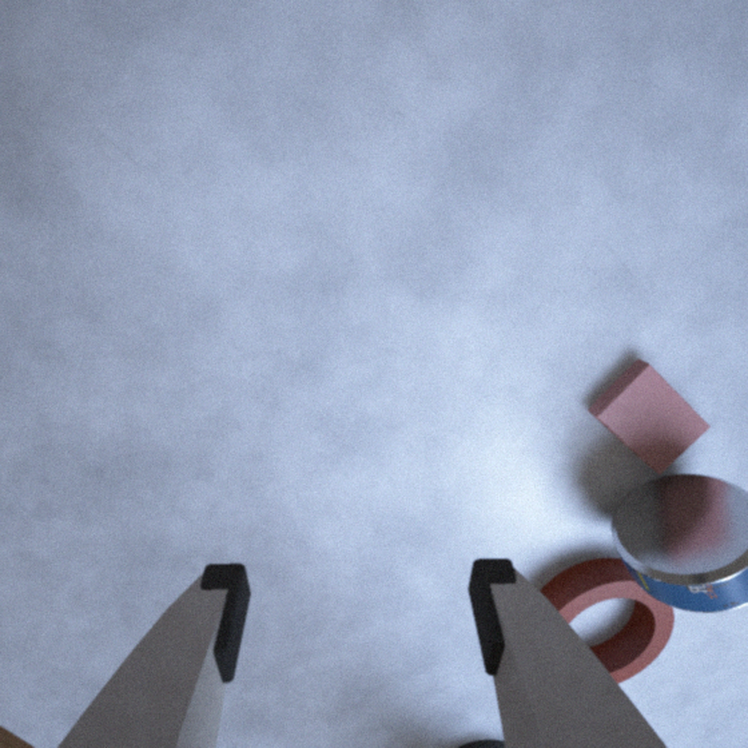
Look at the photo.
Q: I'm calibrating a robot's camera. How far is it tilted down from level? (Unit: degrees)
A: about 69 degrees
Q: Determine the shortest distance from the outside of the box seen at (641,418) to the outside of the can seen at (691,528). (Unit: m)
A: about 0.007 metres
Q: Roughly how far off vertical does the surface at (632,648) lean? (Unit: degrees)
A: about 0 degrees
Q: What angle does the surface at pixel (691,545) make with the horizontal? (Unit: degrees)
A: about 90 degrees
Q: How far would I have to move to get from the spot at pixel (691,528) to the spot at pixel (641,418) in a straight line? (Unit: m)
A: about 0.071 metres
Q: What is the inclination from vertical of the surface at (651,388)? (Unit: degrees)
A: about 90 degrees
